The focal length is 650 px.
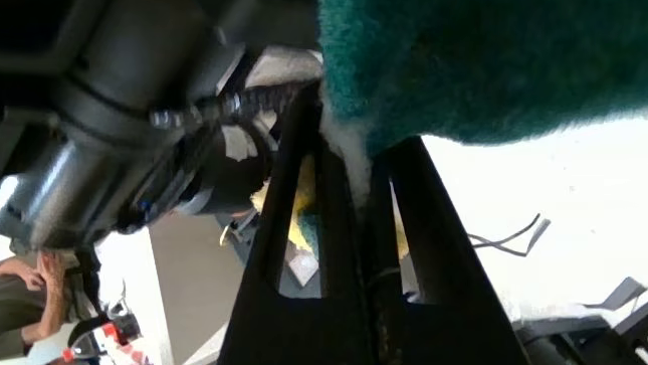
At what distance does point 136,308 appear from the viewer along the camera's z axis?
1712 millimetres

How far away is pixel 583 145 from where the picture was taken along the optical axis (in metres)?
0.30

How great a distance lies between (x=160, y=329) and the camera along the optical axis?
164.0 centimetres

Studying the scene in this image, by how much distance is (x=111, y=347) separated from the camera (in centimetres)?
183.6

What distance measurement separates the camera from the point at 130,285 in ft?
5.60
